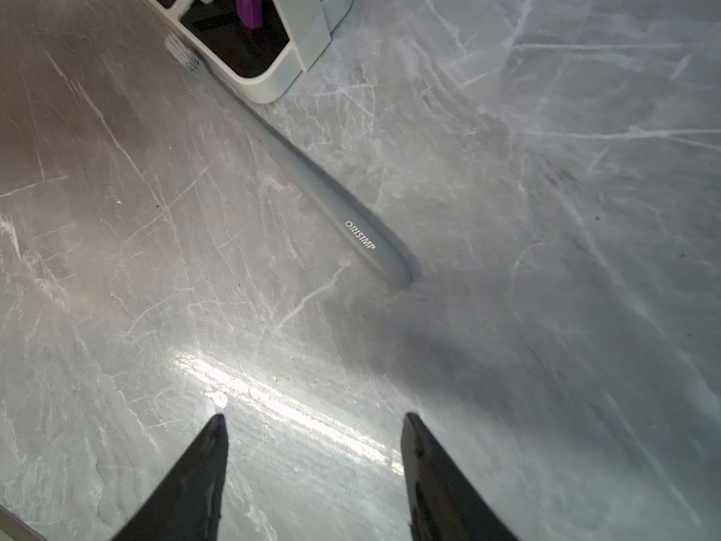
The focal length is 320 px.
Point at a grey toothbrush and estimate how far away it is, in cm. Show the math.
Location: (313, 178)
Endpoints: (168, 35), (409, 283)
Span in pixels = sqrt((409 - 168)^2 + (283 - 35)^2) = 346 px
Real span: about 18.5 cm
Depth = focal length * real span / span in pixels = 320 * 18.5 / 346 = 17.1 cm
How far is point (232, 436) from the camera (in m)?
0.174
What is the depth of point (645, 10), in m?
0.141
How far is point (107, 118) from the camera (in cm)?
20.8
